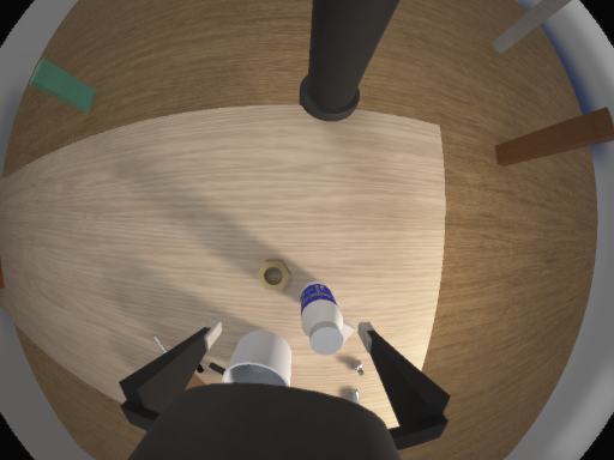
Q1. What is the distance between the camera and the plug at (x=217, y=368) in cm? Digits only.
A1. 29.8

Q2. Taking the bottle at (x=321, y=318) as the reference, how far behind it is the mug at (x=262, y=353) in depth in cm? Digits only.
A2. 4.5

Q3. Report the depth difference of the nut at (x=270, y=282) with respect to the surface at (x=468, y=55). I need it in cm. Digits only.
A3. -72.6

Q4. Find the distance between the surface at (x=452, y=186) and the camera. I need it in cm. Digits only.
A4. 104.5

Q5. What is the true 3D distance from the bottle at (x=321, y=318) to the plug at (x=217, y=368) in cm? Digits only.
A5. 24.1

